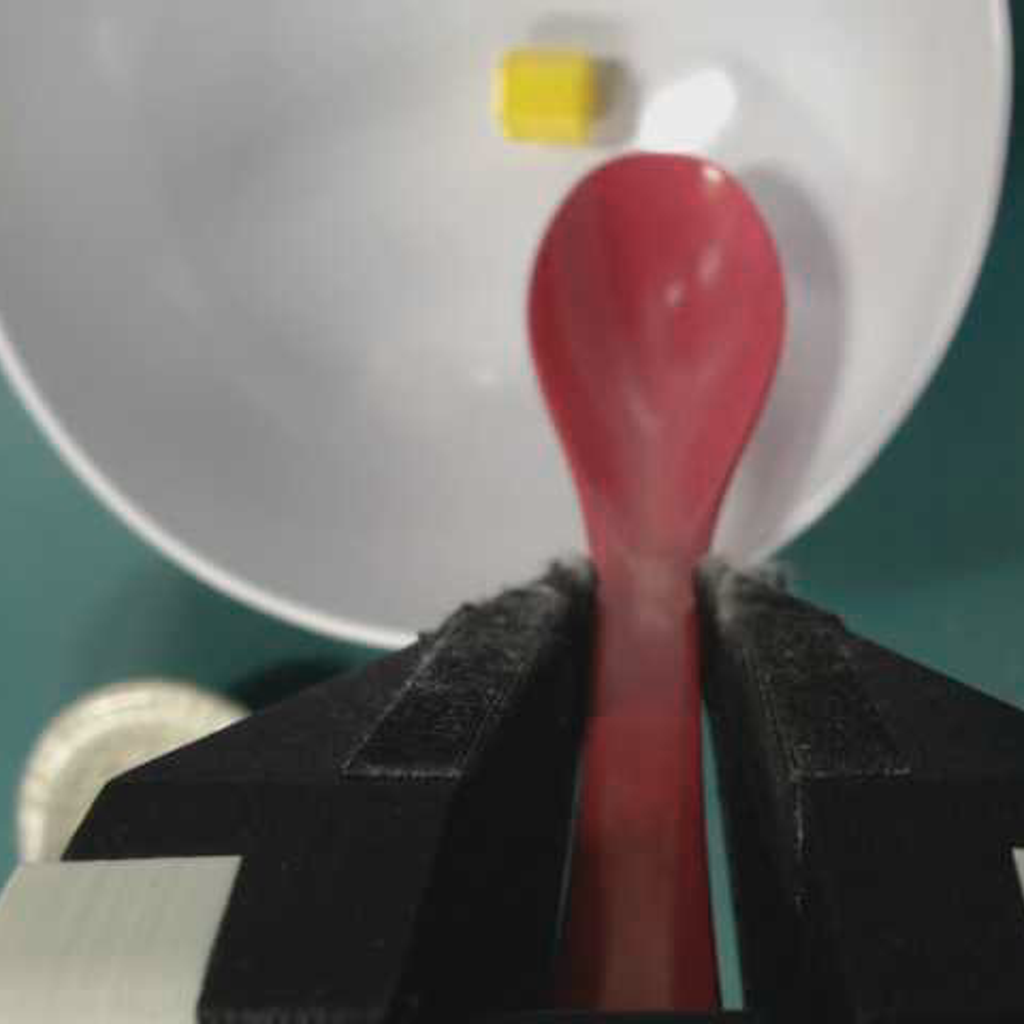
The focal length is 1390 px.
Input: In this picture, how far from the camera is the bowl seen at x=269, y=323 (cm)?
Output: 22.5
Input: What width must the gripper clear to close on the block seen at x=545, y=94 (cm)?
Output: 1.7
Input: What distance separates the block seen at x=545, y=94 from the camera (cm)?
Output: 21.7
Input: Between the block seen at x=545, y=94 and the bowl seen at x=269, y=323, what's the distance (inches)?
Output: 2.3
